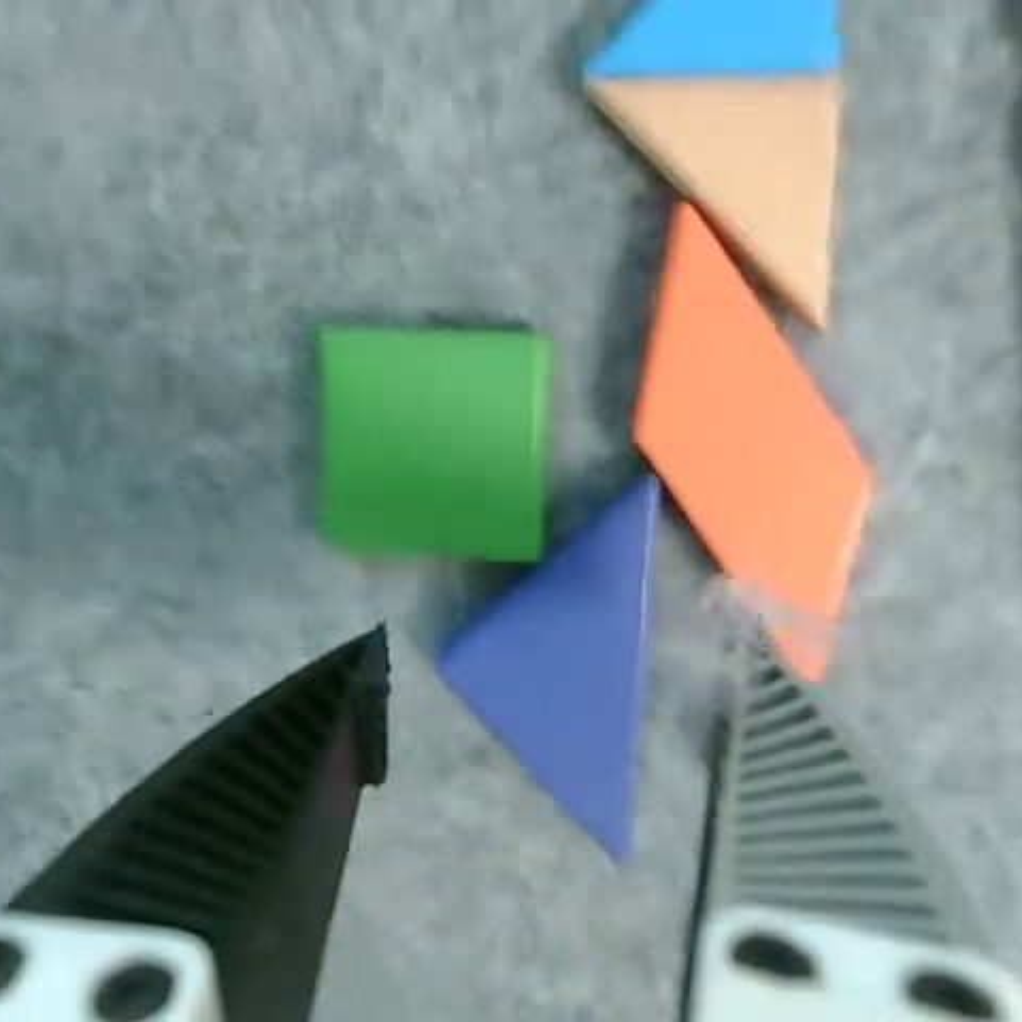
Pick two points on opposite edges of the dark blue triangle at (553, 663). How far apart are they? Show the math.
True size ~ 3.3 cm
Edge pixels: (442, 654), (645, 671)
Size in the image = sqrt((645 - 442)**2 + (671 - 654)**2) = 204 px
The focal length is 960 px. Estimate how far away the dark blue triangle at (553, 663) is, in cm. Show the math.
Depth = focal length * true size / size in the image = 960 * 3.3 / 204 = 15.5 cm
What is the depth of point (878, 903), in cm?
7.7
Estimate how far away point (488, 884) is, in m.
0.17
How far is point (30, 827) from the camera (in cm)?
18.7
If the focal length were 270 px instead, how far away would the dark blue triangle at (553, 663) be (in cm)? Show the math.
Depth = focal length * true size / size in the image = 270 * 3.3 / 204 = 4.4 cm
